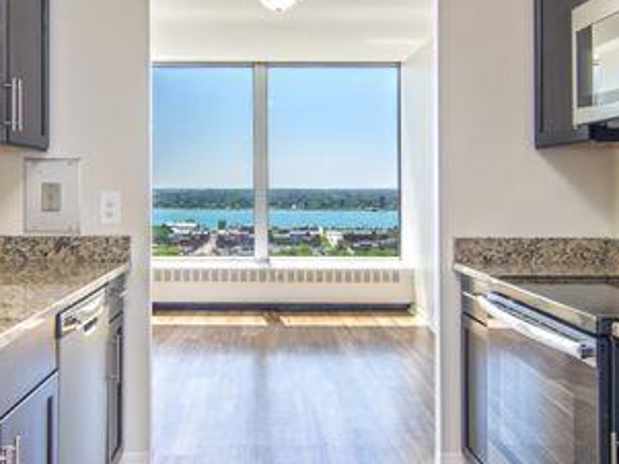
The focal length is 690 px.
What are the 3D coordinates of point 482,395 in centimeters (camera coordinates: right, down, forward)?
(66, 64, 287)

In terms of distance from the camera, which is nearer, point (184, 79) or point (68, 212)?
point (68, 212)

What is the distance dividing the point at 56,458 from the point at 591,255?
7.81 ft

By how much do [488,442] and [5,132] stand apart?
212 centimetres

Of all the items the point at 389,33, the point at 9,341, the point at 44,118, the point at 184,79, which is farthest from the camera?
the point at 184,79

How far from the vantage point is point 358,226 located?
25.3ft

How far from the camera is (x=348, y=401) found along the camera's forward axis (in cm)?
428

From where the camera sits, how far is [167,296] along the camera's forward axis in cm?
709

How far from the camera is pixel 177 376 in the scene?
4.67 meters

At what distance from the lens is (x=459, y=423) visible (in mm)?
3196

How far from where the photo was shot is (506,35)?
3.18 metres

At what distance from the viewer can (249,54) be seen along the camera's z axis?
6.89 m

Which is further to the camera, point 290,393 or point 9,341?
point 290,393

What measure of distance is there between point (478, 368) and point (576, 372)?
3.13 feet

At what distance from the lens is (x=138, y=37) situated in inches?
117

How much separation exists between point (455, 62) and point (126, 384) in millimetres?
2041

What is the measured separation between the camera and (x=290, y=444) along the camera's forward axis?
3506mm

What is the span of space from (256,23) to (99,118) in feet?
9.76

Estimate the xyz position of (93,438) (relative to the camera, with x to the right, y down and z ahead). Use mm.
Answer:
(-785, 749, 2469)

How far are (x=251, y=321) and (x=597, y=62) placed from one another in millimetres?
4675

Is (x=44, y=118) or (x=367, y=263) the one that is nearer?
(x=44, y=118)

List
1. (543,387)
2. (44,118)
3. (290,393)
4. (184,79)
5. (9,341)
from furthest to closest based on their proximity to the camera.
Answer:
(184,79)
(290,393)
(44,118)
(543,387)
(9,341)

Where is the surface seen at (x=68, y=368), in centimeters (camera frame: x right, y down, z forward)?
(-75, 43, 212)
